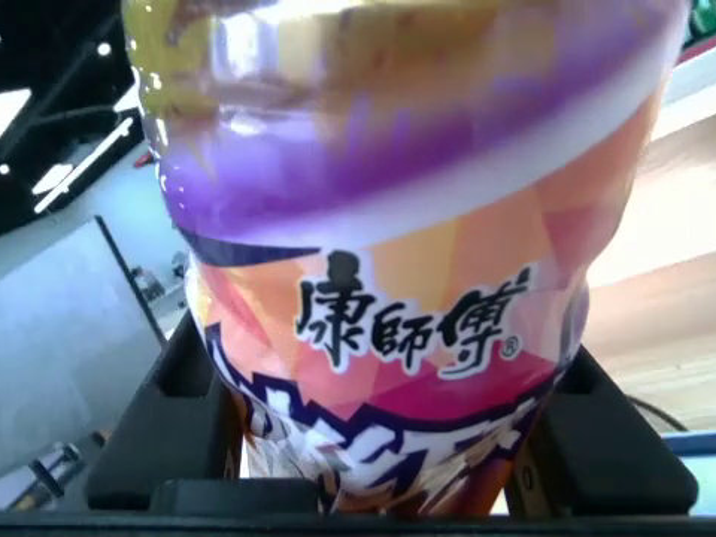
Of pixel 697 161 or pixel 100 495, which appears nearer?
pixel 100 495

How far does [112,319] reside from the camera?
69.1 cm

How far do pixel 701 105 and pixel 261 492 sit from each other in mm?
431

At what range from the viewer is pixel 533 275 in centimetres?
6.4

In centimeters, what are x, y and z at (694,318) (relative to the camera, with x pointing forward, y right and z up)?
(43.2, 28.5, -4.3)

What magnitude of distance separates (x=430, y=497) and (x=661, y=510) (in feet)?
0.101

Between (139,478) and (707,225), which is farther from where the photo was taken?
(707,225)

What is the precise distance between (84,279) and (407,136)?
76.1 cm

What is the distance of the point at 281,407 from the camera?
0.232 ft

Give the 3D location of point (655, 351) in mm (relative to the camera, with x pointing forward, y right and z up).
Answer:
(423, 248, -69)

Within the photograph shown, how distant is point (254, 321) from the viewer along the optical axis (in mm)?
65

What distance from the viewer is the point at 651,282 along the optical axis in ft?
1.667

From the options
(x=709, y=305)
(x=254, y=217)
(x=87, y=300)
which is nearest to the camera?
(x=254, y=217)

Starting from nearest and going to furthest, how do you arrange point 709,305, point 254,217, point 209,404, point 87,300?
1. point 254,217
2. point 209,404
3. point 709,305
4. point 87,300

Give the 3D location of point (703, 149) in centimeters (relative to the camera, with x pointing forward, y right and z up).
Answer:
(45.5, 30.8, 10.6)

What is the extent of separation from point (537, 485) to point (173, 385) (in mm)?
62

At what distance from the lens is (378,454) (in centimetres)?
7.1

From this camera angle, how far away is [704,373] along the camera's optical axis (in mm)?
377

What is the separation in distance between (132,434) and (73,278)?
0.734 metres

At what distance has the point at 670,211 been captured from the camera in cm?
49.1

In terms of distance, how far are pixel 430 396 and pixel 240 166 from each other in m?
0.039

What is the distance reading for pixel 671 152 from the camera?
46.4cm

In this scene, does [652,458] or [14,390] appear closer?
[652,458]
